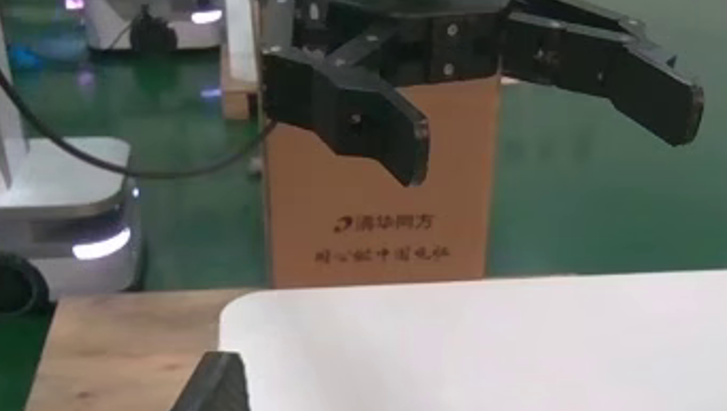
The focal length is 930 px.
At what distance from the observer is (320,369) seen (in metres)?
0.835

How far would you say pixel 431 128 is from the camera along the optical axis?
174.9 cm

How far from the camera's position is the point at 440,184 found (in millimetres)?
1803

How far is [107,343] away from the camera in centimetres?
214.8

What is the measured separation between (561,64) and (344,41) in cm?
8.5

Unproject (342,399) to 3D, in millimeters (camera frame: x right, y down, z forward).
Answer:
(-17, 167, 792)

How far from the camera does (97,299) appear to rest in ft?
7.621

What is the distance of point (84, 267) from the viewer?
2.543 m

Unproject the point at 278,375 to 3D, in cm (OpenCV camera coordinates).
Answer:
(-7.4, 15.3, 83.0)

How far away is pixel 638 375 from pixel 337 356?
0.272m

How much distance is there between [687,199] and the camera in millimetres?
3147

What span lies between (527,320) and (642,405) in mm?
163

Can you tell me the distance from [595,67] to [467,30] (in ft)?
0.172

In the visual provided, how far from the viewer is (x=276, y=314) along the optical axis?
0.927 metres

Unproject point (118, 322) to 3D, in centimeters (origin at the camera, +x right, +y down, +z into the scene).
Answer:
(-56.6, 28.0, 223.1)

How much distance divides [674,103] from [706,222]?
112.41 inches

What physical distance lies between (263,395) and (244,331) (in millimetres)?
106

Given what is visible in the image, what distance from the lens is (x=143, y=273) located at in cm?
280.6
